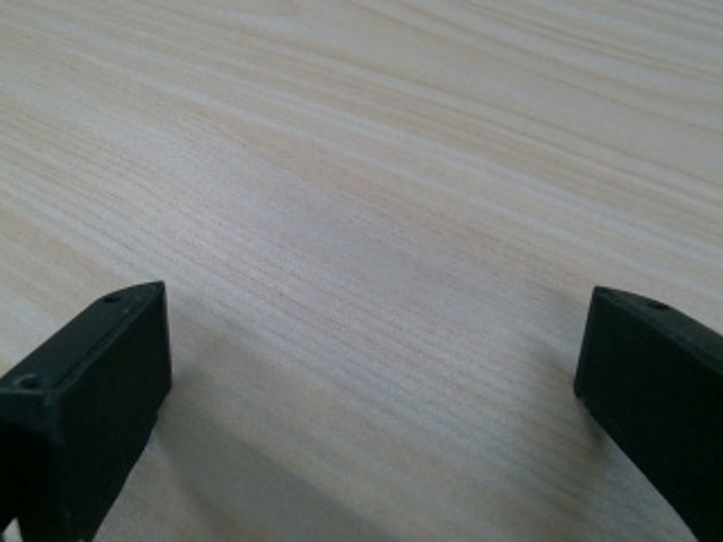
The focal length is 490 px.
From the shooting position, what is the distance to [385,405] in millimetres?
101

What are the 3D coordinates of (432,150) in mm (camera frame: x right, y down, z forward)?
(19, -33, 135)

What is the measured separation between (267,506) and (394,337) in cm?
4.2

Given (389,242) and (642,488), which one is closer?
(642,488)

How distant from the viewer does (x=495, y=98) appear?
0.477 ft

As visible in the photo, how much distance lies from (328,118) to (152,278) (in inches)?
2.57

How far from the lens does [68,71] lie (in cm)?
14.1

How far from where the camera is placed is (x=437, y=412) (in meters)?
0.101

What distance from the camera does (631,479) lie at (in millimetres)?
99

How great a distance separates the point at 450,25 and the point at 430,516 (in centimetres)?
14.3

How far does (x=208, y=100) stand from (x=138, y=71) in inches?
1.02

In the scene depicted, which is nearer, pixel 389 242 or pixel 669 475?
pixel 669 475

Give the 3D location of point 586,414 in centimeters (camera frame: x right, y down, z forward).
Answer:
(4.6, 2.9, 10.4)

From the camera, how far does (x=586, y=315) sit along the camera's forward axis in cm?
11.4

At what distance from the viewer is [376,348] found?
0.351 feet

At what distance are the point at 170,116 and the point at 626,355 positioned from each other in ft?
0.407

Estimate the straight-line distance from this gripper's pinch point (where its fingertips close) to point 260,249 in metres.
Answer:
0.027

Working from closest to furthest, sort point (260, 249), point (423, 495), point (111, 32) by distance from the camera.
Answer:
1. point (423, 495)
2. point (260, 249)
3. point (111, 32)

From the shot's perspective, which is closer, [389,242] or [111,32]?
[389,242]

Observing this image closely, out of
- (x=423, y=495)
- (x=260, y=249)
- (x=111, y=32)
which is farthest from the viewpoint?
(x=111, y=32)

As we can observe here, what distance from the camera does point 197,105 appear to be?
0.138m

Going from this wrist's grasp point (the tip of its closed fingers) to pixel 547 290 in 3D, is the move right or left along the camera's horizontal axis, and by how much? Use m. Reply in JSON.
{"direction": "right", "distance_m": 0.042}

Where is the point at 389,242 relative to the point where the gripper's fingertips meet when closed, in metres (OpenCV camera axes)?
(0.006, -0.013, 0.007)

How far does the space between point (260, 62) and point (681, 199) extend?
122 millimetres

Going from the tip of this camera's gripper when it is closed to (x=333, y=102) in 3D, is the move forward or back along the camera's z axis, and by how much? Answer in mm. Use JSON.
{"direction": "forward", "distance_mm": 28}

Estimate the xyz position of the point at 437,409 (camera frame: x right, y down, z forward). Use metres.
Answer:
(0.015, 0.028, 0.101)

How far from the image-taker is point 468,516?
92mm
